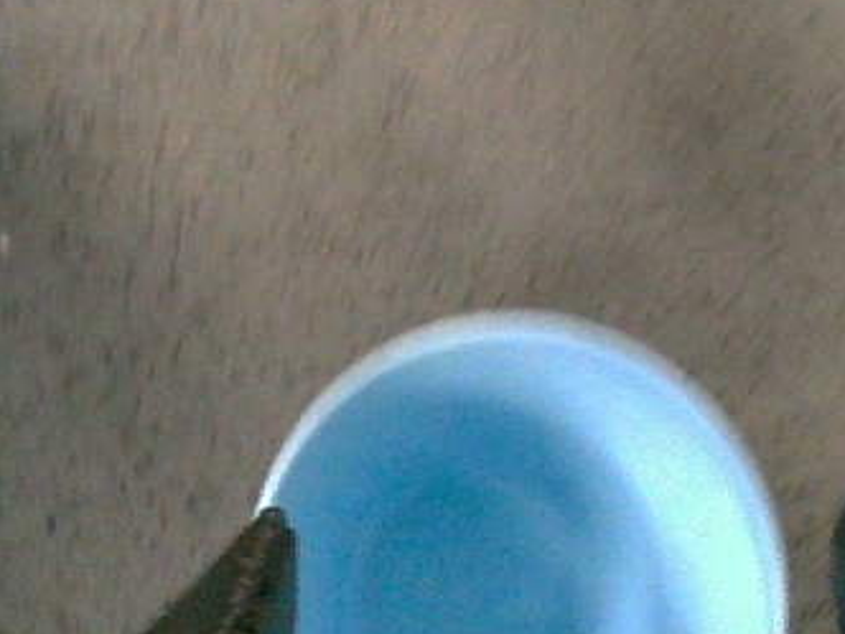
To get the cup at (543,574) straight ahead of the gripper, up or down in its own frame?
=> down
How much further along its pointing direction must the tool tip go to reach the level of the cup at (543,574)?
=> 85mm
